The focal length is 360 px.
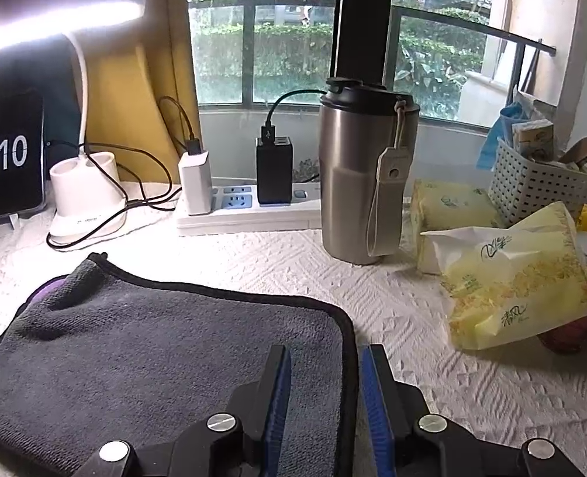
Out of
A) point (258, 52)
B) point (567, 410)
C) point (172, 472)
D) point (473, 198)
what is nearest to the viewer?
point (172, 472)

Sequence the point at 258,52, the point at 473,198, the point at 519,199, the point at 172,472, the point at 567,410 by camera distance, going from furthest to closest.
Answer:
1. the point at 258,52
2. the point at 473,198
3. the point at 519,199
4. the point at 567,410
5. the point at 172,472

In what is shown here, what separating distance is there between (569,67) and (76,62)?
2.233 metres

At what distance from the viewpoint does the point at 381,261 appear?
13.90 inches

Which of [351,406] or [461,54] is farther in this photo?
[461,54]

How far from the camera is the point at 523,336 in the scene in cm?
21.0

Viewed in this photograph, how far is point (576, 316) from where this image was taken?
0.182 m

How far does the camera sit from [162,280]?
0.323 m

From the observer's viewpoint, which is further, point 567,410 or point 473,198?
point 473,198

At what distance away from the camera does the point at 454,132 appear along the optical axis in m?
1.919

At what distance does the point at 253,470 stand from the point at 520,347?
0.884ft

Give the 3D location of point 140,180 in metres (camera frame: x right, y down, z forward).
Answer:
(-0.215, -0.083, 0.470)

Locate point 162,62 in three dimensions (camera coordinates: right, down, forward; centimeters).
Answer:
(-15.4, -20.3, 36.2)

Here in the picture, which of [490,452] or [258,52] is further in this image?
[258,52]

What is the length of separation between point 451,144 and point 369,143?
1.901m

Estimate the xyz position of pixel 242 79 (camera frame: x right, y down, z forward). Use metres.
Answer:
(-0.307, -0.918, 1.927)

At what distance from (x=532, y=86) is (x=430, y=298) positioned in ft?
7.402

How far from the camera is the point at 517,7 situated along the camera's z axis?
5.868 ft

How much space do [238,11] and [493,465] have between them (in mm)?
2135

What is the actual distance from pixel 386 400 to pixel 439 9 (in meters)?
2.543

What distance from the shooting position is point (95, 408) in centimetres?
19.2

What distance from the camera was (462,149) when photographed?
6.186 feet

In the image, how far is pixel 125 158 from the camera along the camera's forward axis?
0.432 metres
